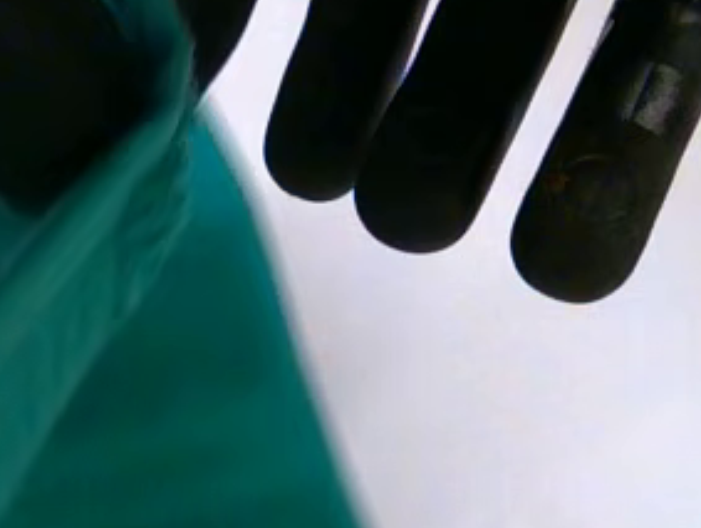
### how far apart the surface at (246, 363) and the surface at (365, 303)
Answer in cm. Just the number.
6.8

### How far does the surface at (365, 303) lie from the point of view of this shot (cm)? Just the number.
37.8

### Which one is more in the foreground, the surface at (199, 387) or the surface at (484, 278)?
surface at (199, 387)

### Could you work out the distance between the surface at (484, 278) and the surface at (533, 444) (cm)? Just the number.
7.3

